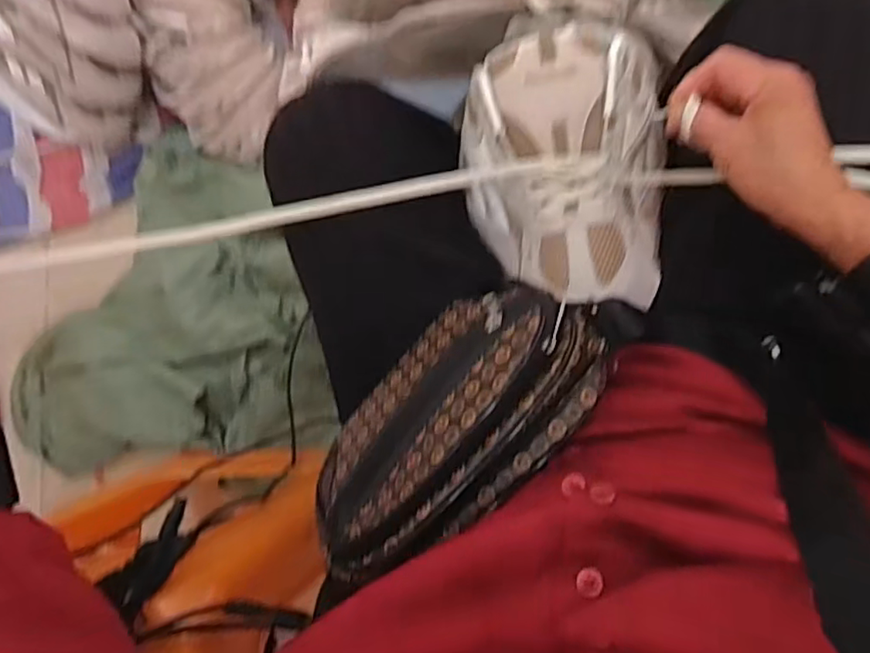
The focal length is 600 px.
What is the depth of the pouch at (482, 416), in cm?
39.7
